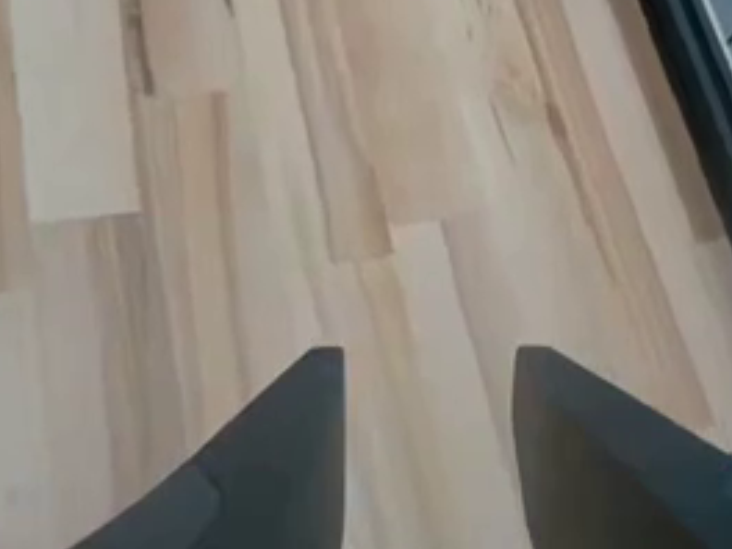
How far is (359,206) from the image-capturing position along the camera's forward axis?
369mm

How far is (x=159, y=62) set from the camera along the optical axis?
1.221 feet

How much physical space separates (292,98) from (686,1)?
20.0 cm

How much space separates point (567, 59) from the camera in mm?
419

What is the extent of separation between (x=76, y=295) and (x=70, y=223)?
2.9cm

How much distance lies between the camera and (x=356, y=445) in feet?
1.105

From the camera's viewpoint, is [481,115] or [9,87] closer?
[9,87]

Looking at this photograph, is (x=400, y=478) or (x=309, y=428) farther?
(x=400, y=478)

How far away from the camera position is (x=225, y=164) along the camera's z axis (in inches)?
14.28

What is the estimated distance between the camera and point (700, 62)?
1.354 feet

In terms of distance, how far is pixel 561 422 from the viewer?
0.288 ft

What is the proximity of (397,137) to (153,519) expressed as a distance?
0.330 metres

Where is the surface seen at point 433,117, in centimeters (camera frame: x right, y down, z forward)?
(3.0, -6.9, 39.2)

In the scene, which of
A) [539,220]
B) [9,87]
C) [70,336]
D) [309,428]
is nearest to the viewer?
[309,428]

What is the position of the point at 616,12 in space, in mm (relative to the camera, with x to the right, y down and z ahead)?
(123, -129, 436)

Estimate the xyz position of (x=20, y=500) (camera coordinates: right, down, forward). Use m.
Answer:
(-0.116, 0.076, 0.305)

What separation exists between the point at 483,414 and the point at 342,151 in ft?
0.401

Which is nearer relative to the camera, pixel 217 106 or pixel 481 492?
pixel 481 492

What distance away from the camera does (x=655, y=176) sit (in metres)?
0.407

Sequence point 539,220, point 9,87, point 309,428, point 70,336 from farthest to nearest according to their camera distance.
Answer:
1. point 539,220
2. point 9,87
3. point 70,336
4. point 309,428

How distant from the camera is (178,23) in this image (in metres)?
0.381

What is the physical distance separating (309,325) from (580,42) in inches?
7.69

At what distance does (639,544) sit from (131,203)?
0.303 metres
